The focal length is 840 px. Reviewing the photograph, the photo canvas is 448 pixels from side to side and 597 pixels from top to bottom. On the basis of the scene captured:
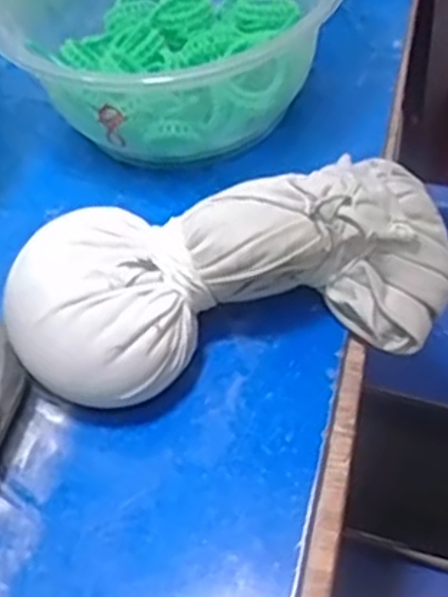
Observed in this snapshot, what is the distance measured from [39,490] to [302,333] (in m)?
0.10

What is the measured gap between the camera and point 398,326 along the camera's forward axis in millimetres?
266

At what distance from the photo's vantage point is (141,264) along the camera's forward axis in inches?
10.10

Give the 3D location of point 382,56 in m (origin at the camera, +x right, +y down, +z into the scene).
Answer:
(0.066, -0.101, 0.355)

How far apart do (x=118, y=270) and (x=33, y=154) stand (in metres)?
0.12

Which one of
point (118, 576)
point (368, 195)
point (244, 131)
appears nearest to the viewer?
point (118, 576)

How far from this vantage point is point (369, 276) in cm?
26.5

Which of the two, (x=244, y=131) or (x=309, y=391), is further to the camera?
(x=244, y=131)

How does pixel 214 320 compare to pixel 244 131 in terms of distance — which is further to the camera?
pixel 244 131

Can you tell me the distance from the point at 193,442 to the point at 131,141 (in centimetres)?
11.8

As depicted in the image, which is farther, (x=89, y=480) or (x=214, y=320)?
(x=214, y=320)

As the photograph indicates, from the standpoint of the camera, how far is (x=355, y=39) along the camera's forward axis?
363 mm

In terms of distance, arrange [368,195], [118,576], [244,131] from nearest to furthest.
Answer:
[118,576], [368,195], [244,131]

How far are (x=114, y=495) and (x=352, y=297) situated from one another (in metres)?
0.10

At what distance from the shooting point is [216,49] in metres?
0.31

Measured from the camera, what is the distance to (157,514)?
0.795ft

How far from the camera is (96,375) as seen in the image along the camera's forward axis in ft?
0.81

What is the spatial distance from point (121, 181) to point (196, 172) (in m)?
0.03

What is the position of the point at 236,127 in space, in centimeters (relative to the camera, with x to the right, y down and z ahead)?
(0.4, -6.3, 31.1)

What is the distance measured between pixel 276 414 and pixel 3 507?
87mm

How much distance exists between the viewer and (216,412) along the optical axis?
0.26 m

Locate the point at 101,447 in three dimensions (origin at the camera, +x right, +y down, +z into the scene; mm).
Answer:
(-38, 46, 258)

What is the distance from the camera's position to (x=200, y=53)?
1.041 ft
